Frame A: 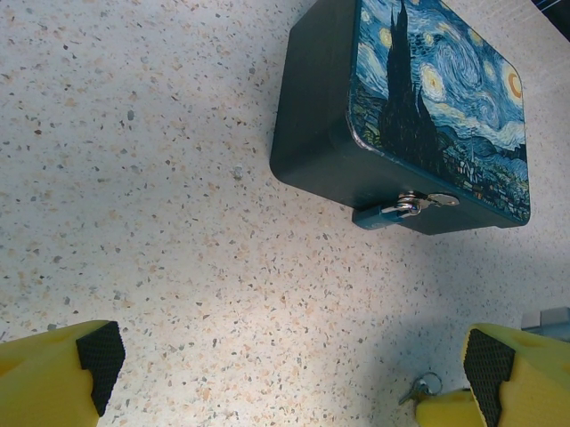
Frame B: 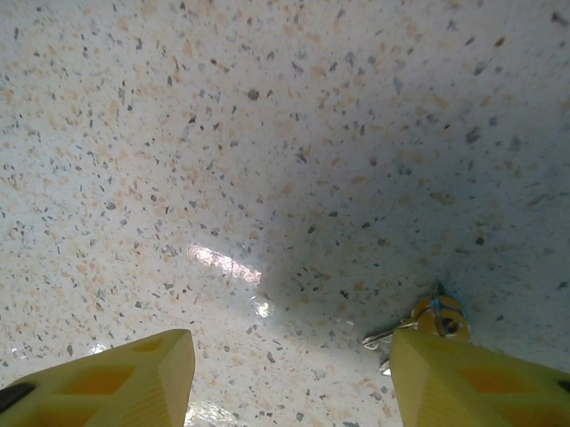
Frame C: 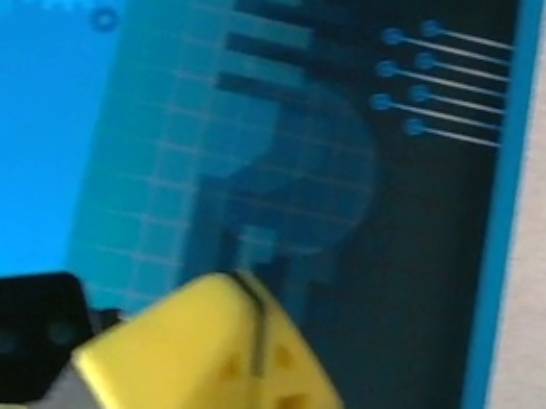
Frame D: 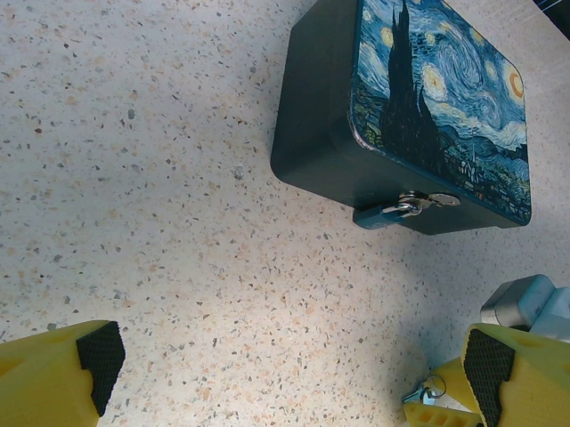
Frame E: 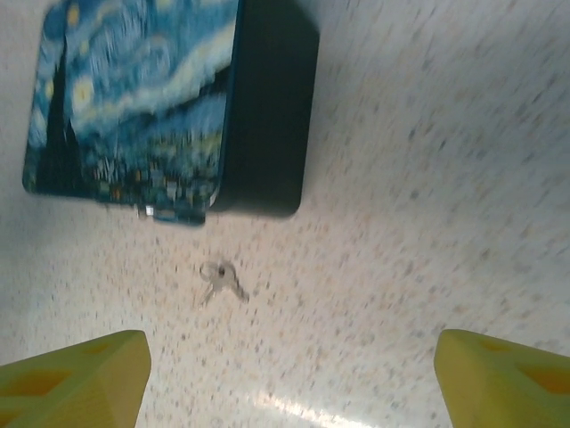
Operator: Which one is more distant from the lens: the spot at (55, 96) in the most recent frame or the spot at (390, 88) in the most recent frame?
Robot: the spot at (55, 96) in the most recent frame
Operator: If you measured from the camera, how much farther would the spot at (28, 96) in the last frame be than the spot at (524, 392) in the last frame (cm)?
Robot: 33.4 cm
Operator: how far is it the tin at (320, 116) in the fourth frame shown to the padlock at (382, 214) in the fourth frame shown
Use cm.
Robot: 8.5 cm
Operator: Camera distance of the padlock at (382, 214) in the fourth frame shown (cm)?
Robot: 22.8 cm
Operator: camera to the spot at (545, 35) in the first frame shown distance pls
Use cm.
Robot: 55.3 cm
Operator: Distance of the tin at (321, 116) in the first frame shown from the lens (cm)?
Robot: 17.6 cm
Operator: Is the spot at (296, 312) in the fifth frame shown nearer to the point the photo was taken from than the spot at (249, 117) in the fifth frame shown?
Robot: no
